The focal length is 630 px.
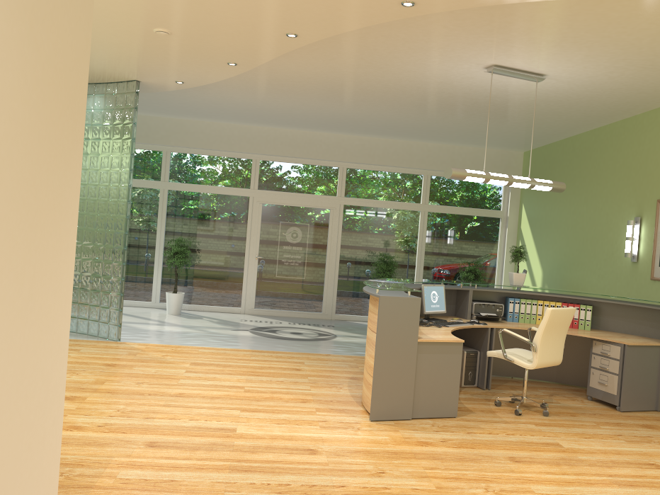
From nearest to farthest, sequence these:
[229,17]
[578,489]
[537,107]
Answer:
1. [578,489]
2. [229,17]
3. [537,107]

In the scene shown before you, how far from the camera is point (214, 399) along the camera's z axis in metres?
5.70

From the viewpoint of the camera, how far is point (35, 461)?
266 centimetres

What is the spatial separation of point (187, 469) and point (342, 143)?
28.2ft

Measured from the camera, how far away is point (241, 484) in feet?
12.5

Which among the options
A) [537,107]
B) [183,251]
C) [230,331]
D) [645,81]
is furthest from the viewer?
[183,251]

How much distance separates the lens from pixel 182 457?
165 inches

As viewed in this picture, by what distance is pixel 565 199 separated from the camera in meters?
10.2

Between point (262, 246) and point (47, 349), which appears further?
point (262, 246)

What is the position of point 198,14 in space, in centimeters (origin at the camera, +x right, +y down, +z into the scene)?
(-112, -199, 539)

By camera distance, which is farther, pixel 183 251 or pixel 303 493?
pixel 183 251

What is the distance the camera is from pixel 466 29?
221 inches

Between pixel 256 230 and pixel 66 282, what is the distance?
893cm

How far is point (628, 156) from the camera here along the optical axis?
8438 mm

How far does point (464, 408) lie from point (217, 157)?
291 inches

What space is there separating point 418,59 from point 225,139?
5734 millimetres

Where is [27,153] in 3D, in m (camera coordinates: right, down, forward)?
(-1.11, -0.35, 2.33)

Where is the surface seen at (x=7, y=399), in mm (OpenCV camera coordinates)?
(-1179, 554, 2319)

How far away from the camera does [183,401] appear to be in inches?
219

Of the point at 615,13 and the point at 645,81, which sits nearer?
the point at 615,13

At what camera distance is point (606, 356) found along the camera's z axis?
6.56 metres

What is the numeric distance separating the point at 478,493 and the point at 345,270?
26.8 feet

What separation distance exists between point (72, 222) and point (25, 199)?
0.57 metres
